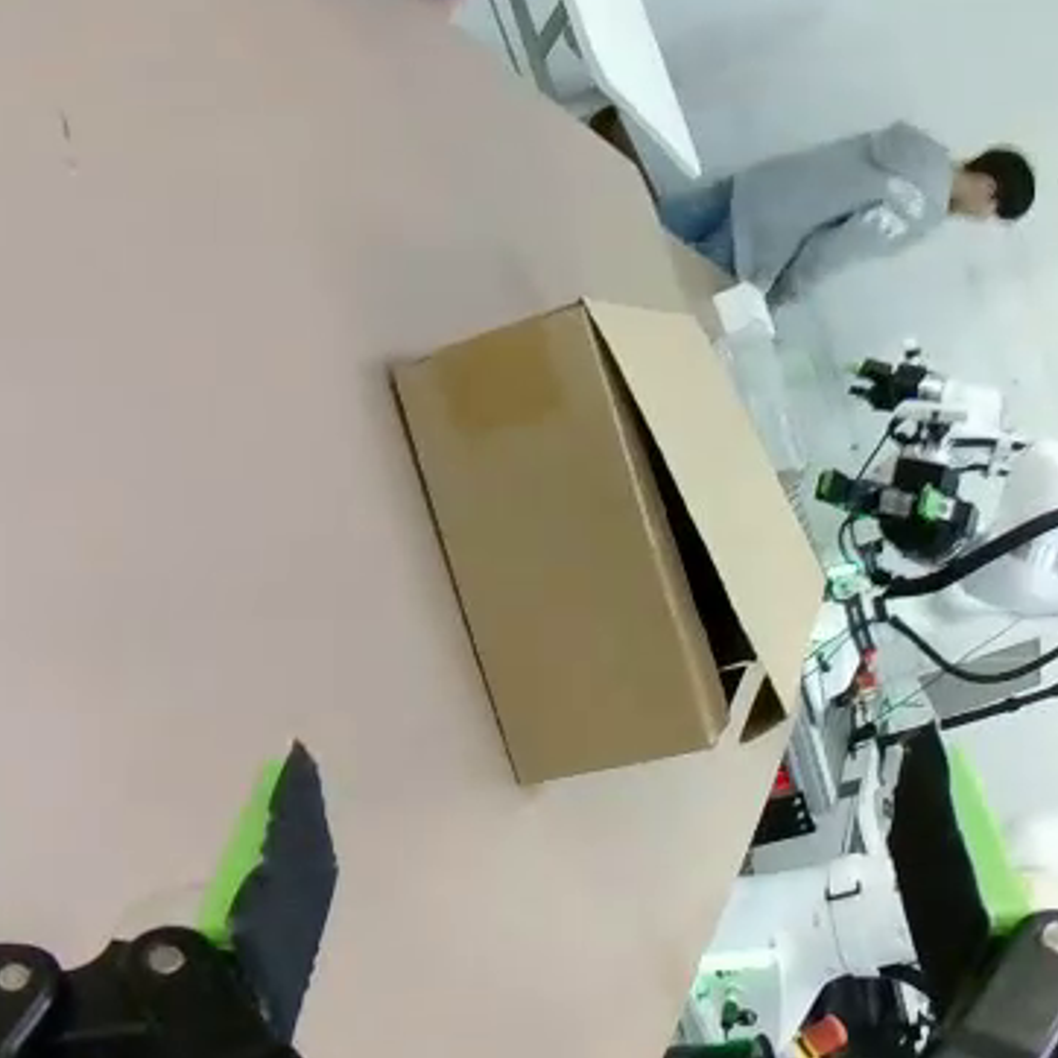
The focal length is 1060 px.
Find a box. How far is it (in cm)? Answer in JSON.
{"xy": [638, 580], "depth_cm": 39.8}
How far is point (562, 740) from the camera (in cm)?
41.5
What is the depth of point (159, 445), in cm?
28.4
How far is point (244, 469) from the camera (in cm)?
31.9
